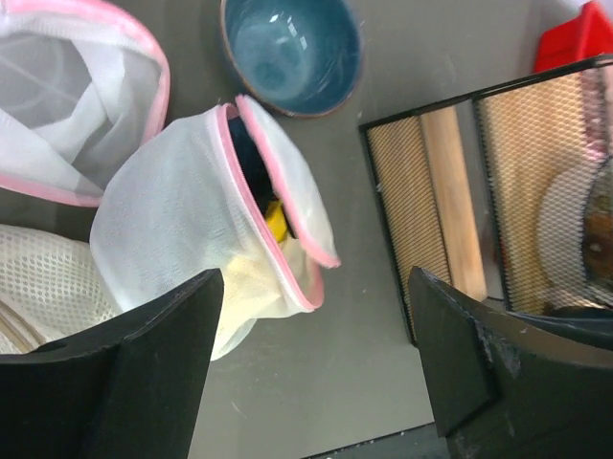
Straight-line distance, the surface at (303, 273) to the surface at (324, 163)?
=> ~18.6 centimeters
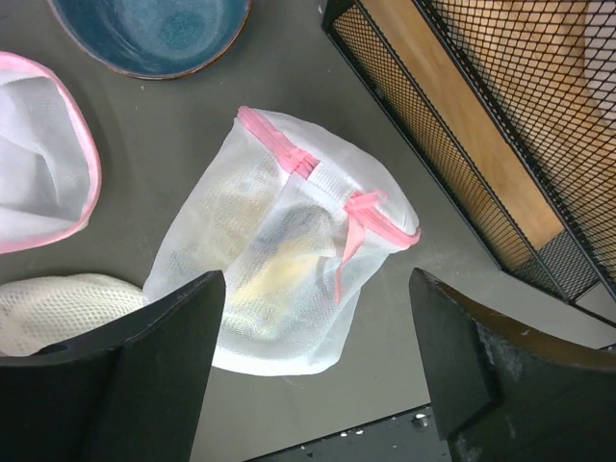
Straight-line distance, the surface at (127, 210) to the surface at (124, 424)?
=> ~29.9 centimeters
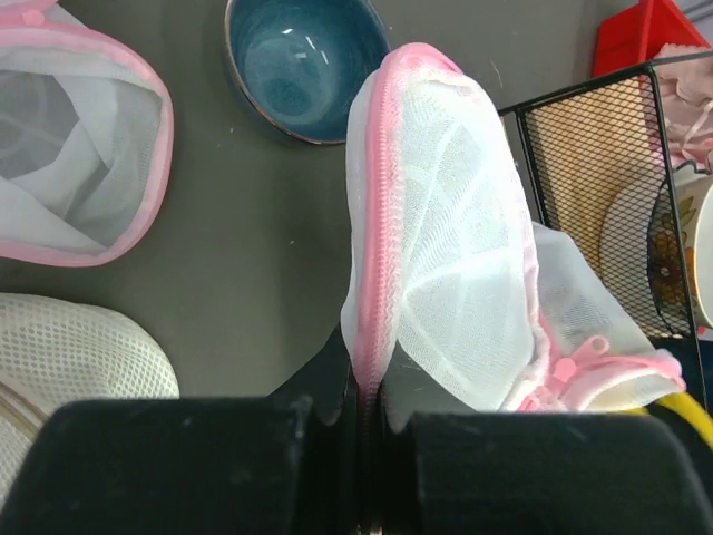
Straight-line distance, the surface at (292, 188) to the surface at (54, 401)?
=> ~23.6 centimeters
